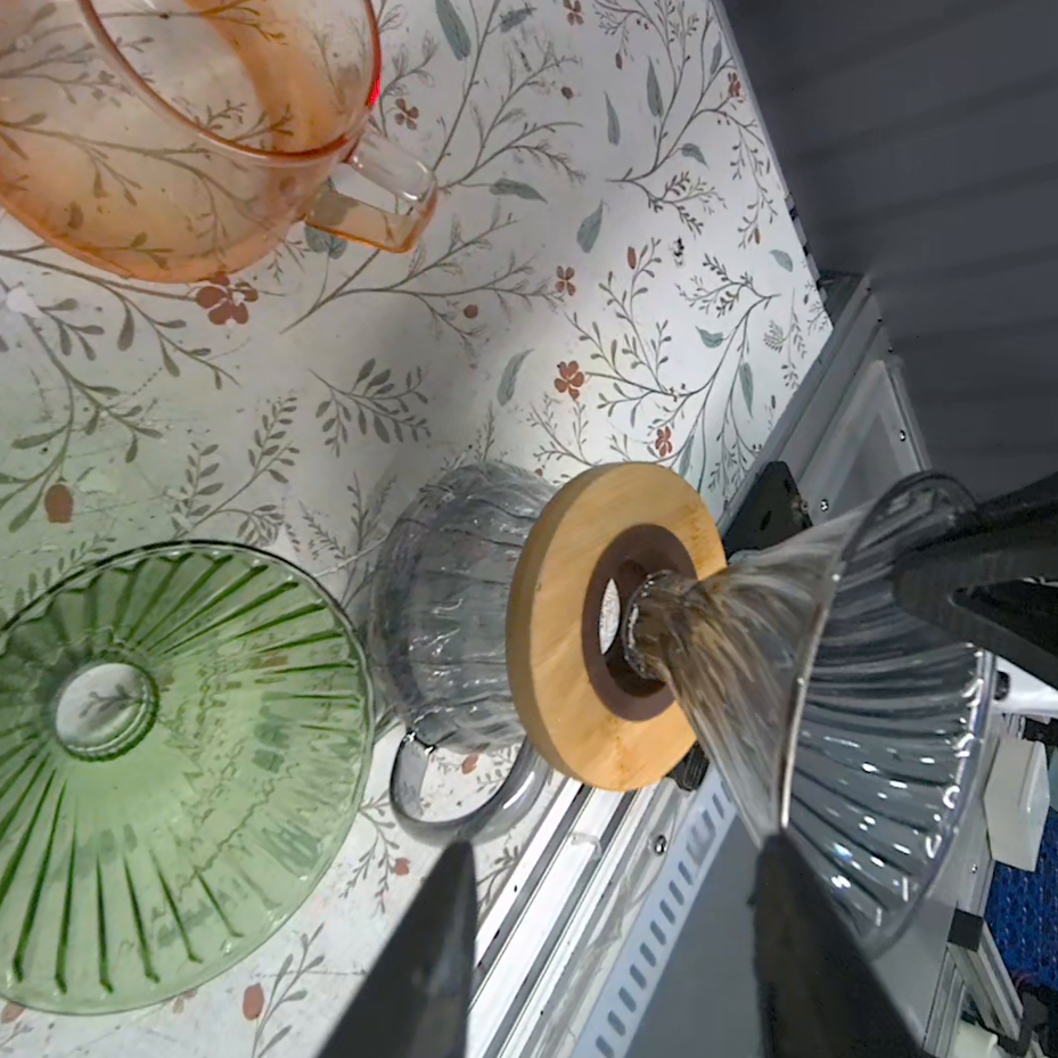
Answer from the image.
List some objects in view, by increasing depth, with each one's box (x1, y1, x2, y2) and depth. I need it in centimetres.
wooden ring: [507, 464, 725, 792], 23.8 cm
clear ribbed glass cup: [367, 461, 555, 843], 29.0 cm

